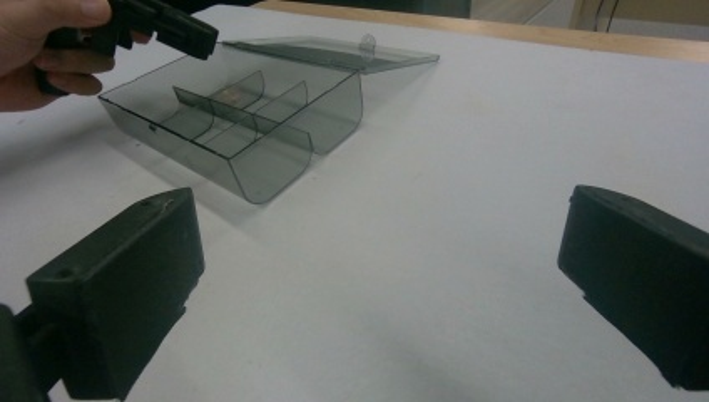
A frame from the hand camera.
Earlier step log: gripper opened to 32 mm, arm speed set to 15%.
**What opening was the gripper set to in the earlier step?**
32 mm

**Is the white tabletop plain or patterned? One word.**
Plain

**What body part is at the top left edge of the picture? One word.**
Hand

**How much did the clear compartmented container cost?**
Can't tell its price from the photo.

**What's the range from the camera to the point at 641,359? Round it. Answer in a sentence.**
The picture puts the point at 641,359 at a depth of 0.14 meters.

**how far apart the point at 430,61 and the box @ 243,118
Round it. Answer in a sentence.**
The distance of the point at 430,61 from the box @ 243,118 is about 0.19 meters.

